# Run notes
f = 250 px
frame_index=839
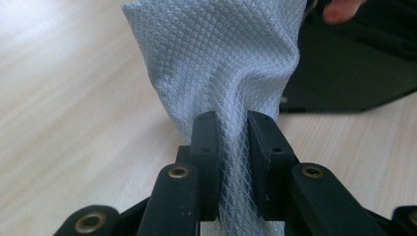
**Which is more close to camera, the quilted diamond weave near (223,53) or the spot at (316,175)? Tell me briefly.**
That's the spot at (316,175).

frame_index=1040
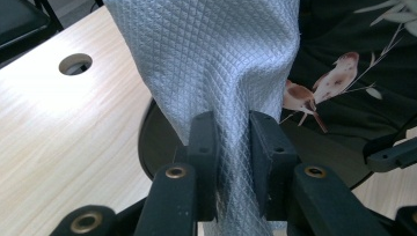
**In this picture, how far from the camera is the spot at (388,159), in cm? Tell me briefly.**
Estimated at 19.2cm.

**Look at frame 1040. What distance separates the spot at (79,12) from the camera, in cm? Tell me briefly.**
The camera is 159.9cm from the spot at (79,12).

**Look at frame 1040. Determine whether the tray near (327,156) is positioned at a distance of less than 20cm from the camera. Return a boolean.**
false

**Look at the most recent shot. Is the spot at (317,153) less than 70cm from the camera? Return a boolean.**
true

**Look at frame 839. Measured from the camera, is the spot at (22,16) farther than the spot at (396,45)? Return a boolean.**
true

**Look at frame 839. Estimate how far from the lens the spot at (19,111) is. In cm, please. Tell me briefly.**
That's 15.5cm.

